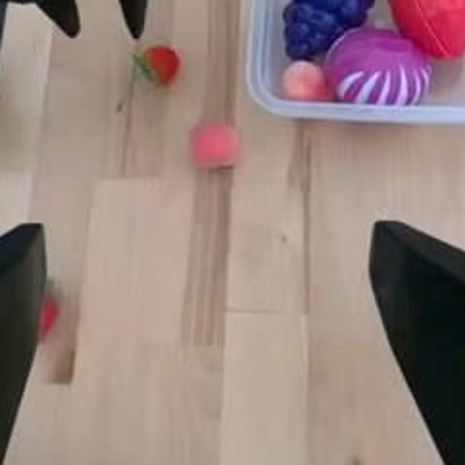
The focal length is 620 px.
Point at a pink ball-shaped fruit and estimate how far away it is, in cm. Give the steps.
Position in the image: (377, 68)
Edge pixels: (325, 66), (429, 66)
Span in the image = 429 - 325 = 104 px
Actual span ~ 5.4 cm
Depth = focal length * actual span / span in the image = 620 * 5.4 / 104 = 32.2 cm
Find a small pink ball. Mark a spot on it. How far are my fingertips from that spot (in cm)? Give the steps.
Where the fingertips would meet: at (206, 247), depth ~ 10.9 cm
Small pink ball: at (214, 137), depth ~ 37.5 cm
Ahead = object depth - fingertip depth = 37.5 - 10.9 = 26.6 cm
Right of the fingertips ~ 3.1 cm
Down from the fingertips ~ -2.1 cm
Distance = sqrt(ahead**2 + right**2 + down**2) = sqrt(26.6**2 + 3.1**2 + (-2.1)**2) = 26.9 cm
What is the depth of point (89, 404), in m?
0.377
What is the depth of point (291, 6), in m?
0.370
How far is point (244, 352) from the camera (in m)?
0.356
